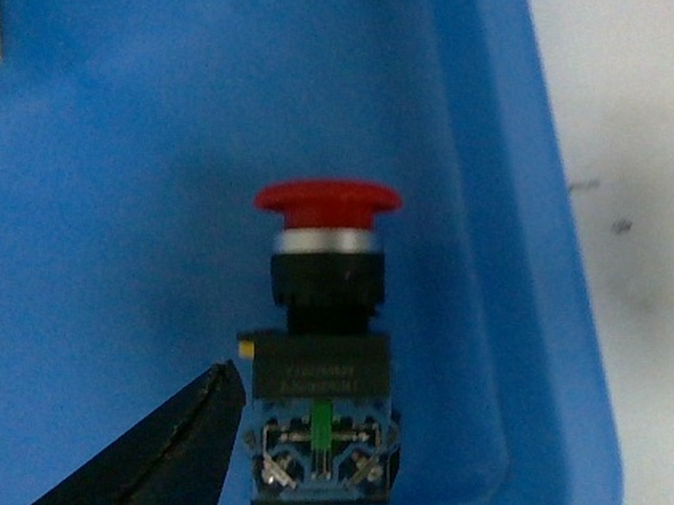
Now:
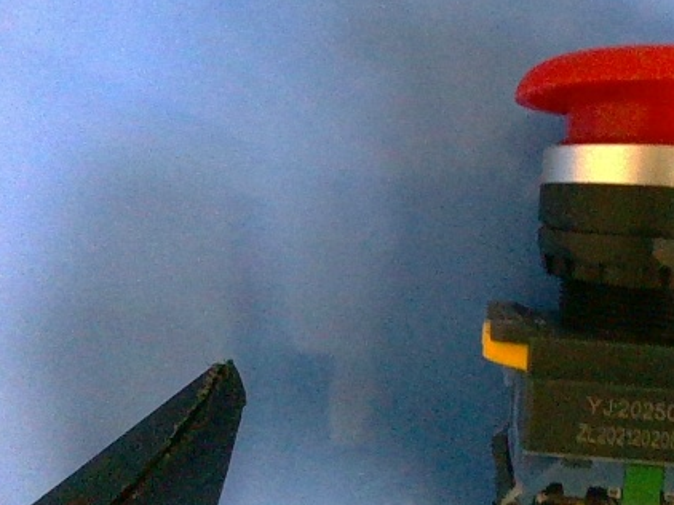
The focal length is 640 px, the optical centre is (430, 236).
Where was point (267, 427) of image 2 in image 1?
[122, 429]
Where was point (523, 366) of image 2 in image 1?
[252, 354]
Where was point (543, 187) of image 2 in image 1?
[273, 256]
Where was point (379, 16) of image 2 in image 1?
[191, 161]
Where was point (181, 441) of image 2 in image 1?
on the gripper
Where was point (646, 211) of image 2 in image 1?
[313, 263]
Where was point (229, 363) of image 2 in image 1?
on the gripper
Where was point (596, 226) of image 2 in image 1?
[291, 273]
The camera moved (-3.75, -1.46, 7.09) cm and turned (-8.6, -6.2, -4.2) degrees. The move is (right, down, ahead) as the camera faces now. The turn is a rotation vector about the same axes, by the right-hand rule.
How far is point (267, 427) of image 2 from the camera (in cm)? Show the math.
Match in image 1: (122, 429)
Lens distortion: small
Without the rotation = (122, 429) rotated by (8.6, 6.2, 4.2) degrees = (202, 303)
Shift in y = 303 - 427 = -124 px
Pixels from centre = 303 - 236 = 67 px
Depth = (focal length · move down - pixels from centre · move ahead) / shift = (640 · (-1.46) - 67 · 7.09) / (-124) = (-934.4 - 475.03) / (-124) = -1409.43 / (-124) = 11.4 cm
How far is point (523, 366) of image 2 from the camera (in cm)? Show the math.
Match in image 1: (252, 354)
Lens distortion: small
Without the rotation = (252, 354) rotated by (8.6, 6.2, 4.2) degrees = (322, 245)
Shift in x = 322 - 523 = -201 px
Pixels from centre = 322 - 430 = -108 px
Depth = (focal length · move right - pixels from centre · move ahead) / shift = (640 · (-3.75) - (-108) · 7.09) / (-201) = (-2400 - (-765.72)) / (-201) = -1634.28 / (-201) = 8.1 cm
